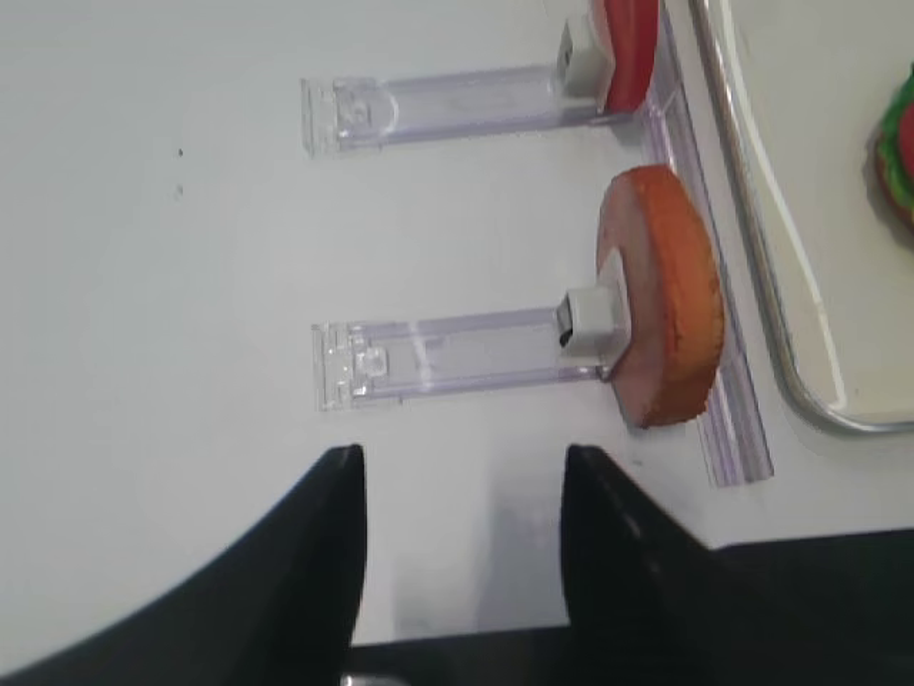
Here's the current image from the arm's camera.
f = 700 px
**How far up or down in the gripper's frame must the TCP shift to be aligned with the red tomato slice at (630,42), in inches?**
2.7 inches up

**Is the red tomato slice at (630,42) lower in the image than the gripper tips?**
No

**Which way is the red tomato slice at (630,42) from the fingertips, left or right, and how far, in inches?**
2.8 inches to the right

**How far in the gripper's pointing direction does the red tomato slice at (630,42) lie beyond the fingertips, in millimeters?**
About 205 millimeters

